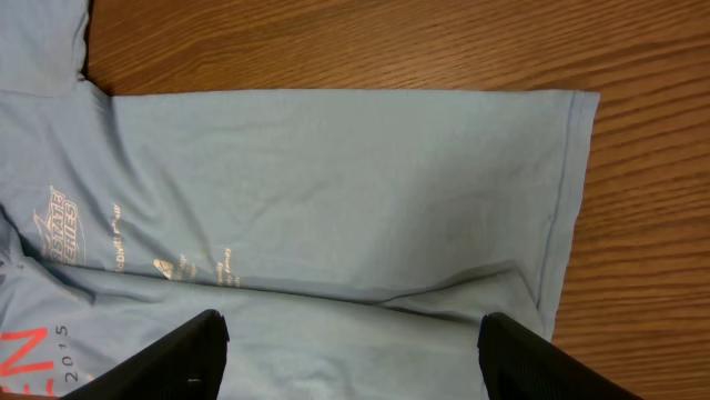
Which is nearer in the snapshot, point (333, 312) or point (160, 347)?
point (160, 347)

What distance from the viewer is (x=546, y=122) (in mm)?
247

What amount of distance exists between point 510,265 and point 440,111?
0.400 ft

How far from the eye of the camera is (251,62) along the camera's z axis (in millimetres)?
292

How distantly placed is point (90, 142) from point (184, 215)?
118 millimetres

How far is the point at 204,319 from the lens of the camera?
8.4 centimetres

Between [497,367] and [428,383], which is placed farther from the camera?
[428,383]

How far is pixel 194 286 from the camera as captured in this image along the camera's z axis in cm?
32.0

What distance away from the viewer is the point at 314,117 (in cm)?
28.4

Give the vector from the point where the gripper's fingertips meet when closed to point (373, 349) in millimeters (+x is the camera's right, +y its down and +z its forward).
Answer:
(18, 86, 194)

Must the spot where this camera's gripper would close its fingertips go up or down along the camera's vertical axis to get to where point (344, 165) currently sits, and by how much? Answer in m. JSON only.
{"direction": "up", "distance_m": 0.061}

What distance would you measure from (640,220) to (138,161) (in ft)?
1.309

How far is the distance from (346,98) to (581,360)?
0.256 metres

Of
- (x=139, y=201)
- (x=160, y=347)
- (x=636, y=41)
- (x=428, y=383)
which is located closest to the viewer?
(x=160, y=347)

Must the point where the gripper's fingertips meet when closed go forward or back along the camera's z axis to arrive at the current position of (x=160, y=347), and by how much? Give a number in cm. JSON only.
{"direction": "back", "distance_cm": 2.4}

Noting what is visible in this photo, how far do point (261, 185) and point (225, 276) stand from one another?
87 mm

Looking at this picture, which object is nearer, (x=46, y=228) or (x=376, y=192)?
(x=376, y=192)

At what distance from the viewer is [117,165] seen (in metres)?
0.329

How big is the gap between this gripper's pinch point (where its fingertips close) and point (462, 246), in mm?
190

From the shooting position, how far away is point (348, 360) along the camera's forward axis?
294 mm

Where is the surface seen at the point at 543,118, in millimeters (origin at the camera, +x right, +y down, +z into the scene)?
(132, -55, 247)

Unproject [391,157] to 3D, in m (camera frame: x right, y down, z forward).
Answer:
(0.030, -0.031, 0.273)

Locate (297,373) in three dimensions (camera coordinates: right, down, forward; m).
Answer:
(-0.046, 0.149, 0.306)

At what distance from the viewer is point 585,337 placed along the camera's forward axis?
252mm

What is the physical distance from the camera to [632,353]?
0.805 ft

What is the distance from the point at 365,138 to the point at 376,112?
0.068 feet

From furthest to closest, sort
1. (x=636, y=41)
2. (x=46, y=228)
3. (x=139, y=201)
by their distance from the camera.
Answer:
(x=46, y=228)
(x=139, y=201)
(x=636, y=41)
